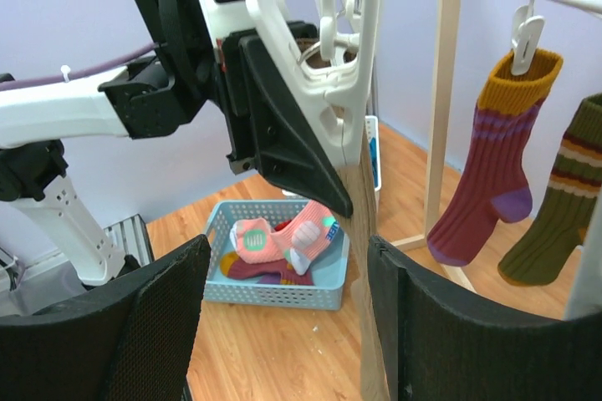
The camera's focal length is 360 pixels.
### On which side of the sock at <492, 194>, left or right as the camera sees it, should a brace go so it doesn't tip when the gripper pulls it sideways?
a: left b: right
a: left

### To keep clear of the sock at <492, 194>, should the operator jog the gripper to the left or right, as seen in the camera image?
a: right b: left
b: left

